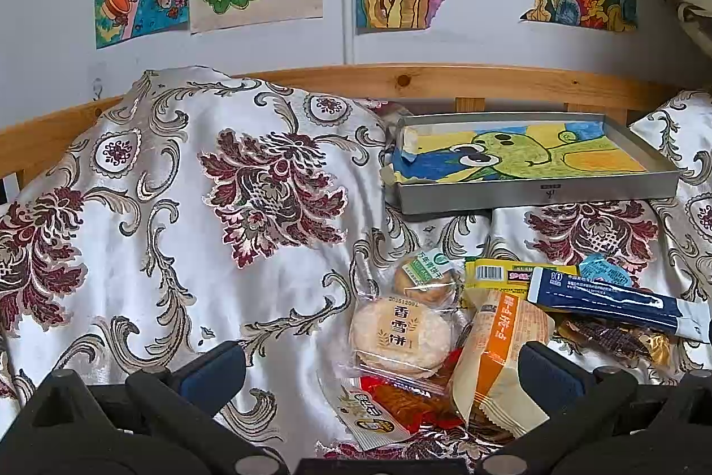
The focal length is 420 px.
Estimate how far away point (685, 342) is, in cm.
28.0
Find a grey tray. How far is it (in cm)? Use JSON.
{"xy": [416, 197], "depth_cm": 45.0}
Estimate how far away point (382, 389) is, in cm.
27.4
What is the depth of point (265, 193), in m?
0.397
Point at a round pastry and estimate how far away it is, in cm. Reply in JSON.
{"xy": [397, 334], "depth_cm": 29.3}
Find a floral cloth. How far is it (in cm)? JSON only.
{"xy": [218, 207], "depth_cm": 37.5}
